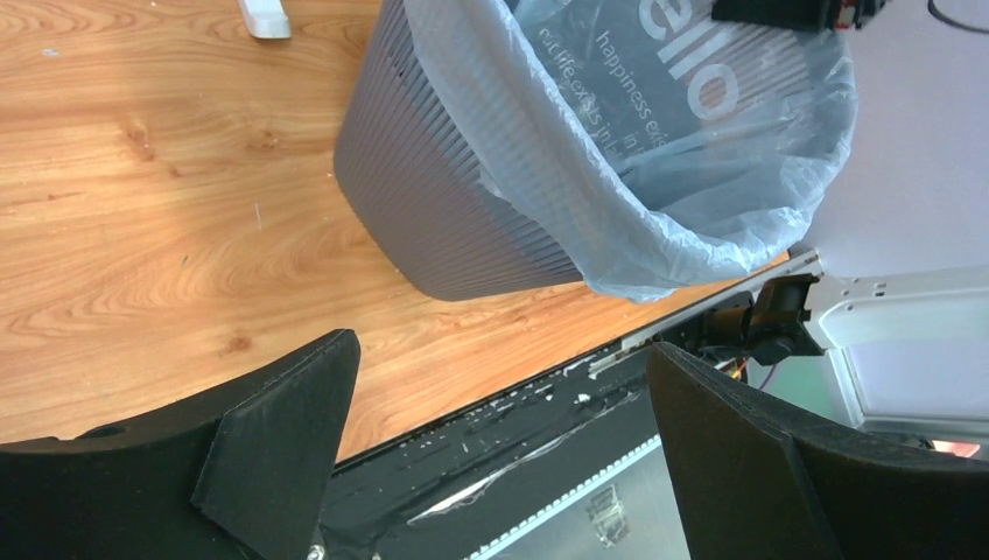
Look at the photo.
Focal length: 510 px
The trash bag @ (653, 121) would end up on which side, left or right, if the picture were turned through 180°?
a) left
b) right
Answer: a) left
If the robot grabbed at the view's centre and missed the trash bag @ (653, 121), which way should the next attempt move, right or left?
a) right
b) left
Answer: a) right
